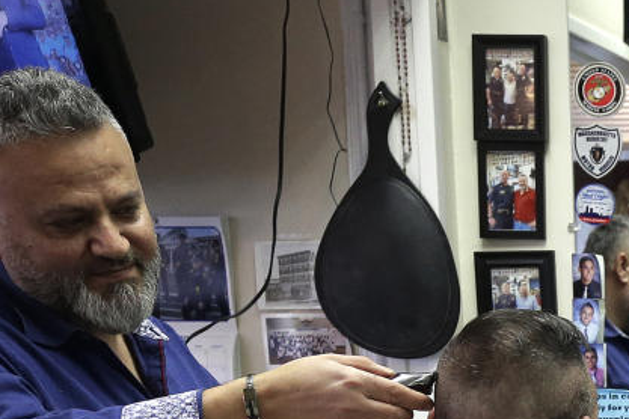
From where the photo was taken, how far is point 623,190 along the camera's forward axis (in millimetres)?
2252

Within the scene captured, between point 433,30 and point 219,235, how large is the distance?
712mm

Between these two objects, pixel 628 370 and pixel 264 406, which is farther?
pixel 628 370

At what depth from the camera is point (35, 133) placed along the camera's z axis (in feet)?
4.23

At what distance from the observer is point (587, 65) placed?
2277 mm

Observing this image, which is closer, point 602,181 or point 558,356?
point 558,356

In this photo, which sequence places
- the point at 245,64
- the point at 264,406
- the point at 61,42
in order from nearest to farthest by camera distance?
1. the point at 264,406
2. the point at 61,42
3. the point at 245,64

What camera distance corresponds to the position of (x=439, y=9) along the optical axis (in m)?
2.23

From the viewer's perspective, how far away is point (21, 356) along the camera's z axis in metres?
1.29

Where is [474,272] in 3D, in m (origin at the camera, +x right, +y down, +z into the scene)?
(0.35, 0.14, 2.26)

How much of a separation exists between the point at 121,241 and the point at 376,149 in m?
0.97

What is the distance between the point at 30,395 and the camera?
45.3 inches

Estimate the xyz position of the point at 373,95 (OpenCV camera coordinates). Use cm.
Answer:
(12, -24, 221)

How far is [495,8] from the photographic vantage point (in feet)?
7.49

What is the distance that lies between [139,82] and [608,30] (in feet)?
3.60

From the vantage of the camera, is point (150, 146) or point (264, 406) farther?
point (150, 146)

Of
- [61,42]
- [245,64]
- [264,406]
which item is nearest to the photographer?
[264,406]

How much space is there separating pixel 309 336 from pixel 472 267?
46 cm

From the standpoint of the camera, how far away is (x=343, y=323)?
2.23 metres

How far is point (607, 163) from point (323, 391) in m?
1.37

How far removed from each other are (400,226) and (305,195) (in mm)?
375

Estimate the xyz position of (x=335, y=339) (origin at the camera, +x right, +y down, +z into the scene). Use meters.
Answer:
(0.05, 0.32, 2.47)

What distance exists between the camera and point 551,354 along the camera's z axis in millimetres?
1179
